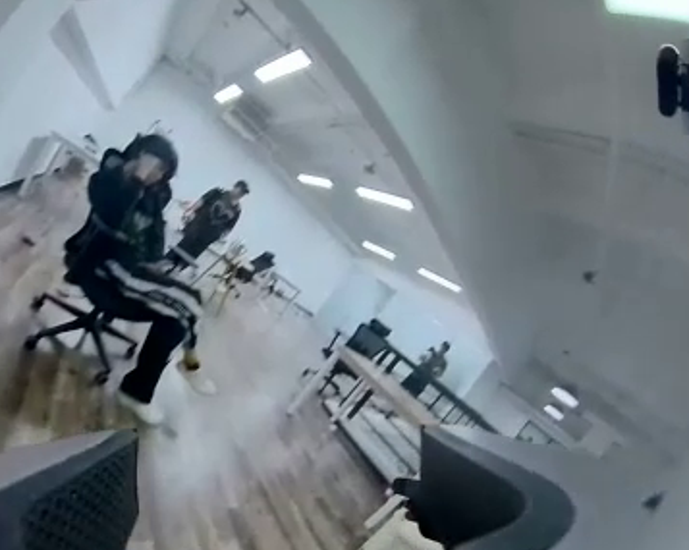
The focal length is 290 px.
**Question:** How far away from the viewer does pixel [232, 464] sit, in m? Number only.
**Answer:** 1.32

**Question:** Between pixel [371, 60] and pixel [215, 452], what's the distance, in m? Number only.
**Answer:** 2.43

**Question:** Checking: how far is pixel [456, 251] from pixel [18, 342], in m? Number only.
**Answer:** 3.56

